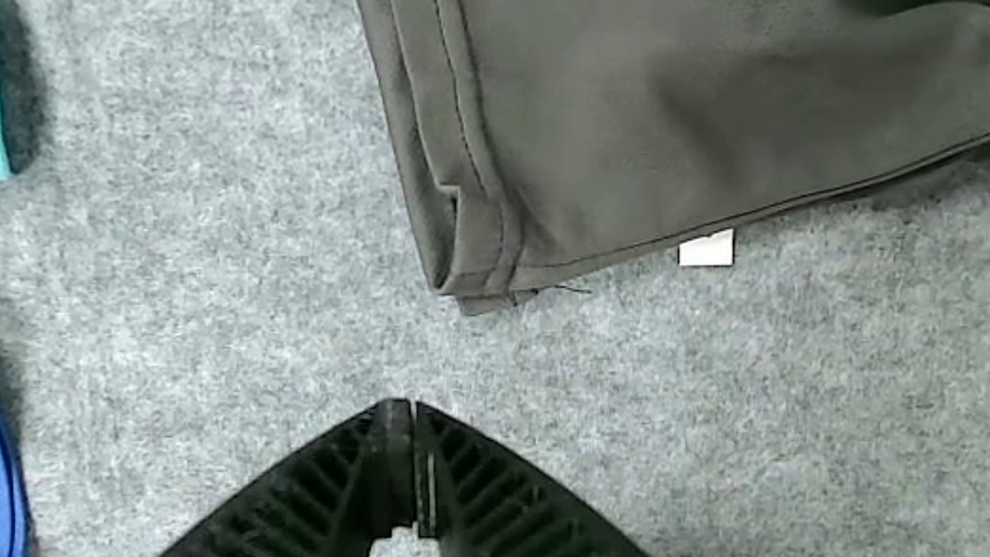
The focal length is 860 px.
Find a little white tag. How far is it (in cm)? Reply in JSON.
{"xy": [708, 245], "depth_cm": 22.4}
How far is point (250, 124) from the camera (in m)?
0.222
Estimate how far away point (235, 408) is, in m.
0.233
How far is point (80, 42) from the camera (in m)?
0.220
